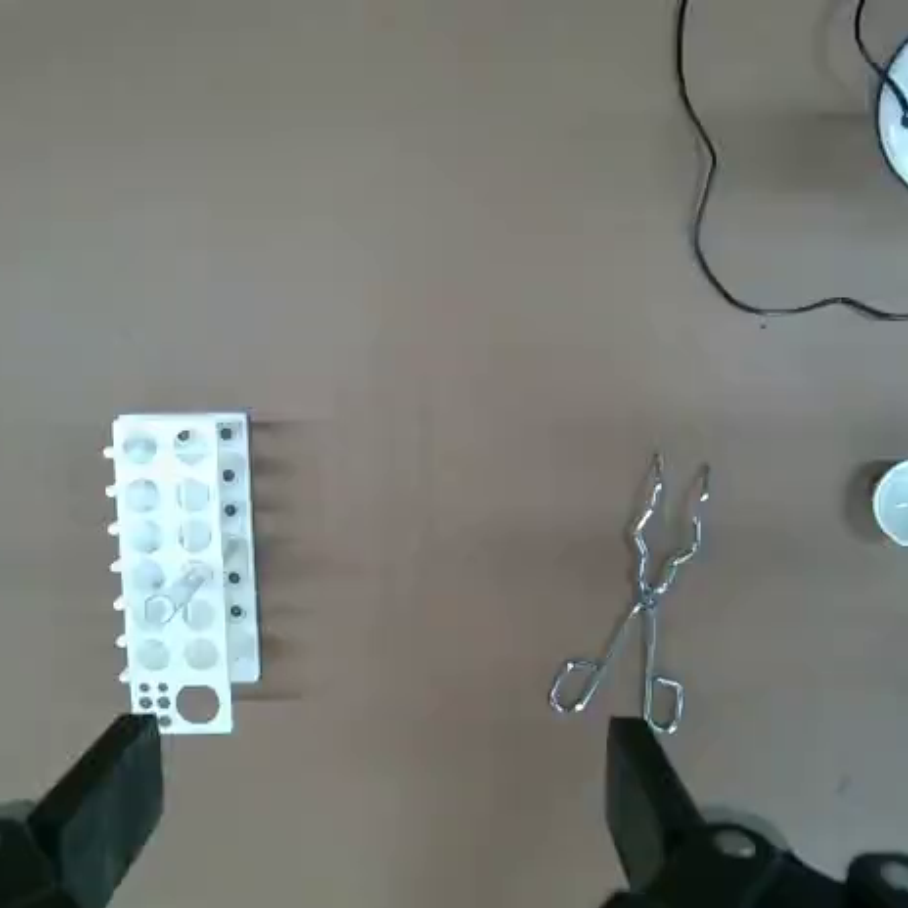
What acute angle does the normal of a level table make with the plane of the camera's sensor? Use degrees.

83

